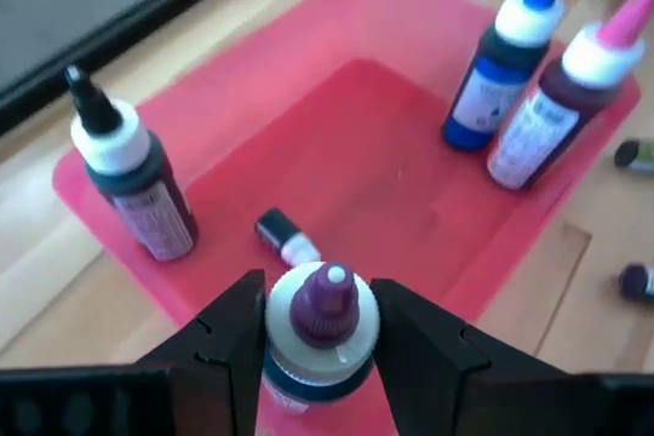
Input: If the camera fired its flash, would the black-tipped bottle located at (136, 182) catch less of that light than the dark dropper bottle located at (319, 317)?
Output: yes
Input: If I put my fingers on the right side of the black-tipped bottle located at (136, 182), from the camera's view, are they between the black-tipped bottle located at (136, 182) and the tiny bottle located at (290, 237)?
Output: yes
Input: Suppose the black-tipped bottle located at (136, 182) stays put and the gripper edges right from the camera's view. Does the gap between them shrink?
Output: no
